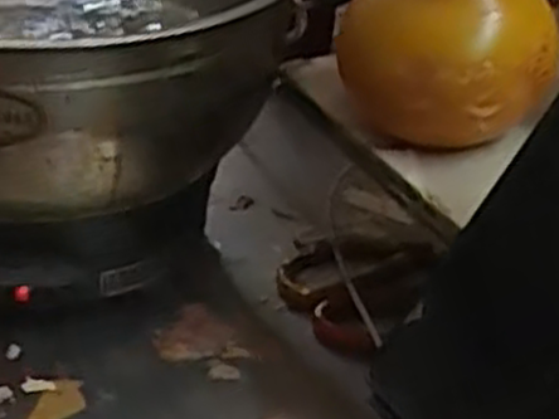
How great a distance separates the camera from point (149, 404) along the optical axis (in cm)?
52.7

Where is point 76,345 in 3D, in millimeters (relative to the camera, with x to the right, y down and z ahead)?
(-116, 77, 561)

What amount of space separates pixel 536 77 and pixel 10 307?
30.6cm

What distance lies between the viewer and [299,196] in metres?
0.711

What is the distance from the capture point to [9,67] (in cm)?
43.4

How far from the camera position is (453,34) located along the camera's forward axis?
1.568ft

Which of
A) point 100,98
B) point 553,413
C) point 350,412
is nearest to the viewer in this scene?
point 553,413

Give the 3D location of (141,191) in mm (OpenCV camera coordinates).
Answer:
(-74, -9, 535)

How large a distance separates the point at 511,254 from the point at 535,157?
4.0cm

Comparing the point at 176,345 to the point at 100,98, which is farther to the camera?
the point at 176,345

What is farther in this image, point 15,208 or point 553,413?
point 15,208

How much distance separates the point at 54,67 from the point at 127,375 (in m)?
0.189

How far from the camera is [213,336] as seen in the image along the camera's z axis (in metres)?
0.579

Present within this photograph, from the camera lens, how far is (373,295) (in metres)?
0.614

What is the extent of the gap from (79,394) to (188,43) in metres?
0.197

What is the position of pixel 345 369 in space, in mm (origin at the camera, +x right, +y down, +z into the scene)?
(36, 88, 557)

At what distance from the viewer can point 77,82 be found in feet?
1.486

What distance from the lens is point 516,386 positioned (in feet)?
1.298

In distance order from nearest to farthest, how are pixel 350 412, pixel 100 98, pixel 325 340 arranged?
pixel 100 98 < pixel 350 412 < pixel 325 340

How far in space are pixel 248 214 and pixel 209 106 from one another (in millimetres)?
197

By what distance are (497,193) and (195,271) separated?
0.788 feet

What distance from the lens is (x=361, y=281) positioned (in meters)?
0.623

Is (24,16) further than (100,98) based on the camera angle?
Yes
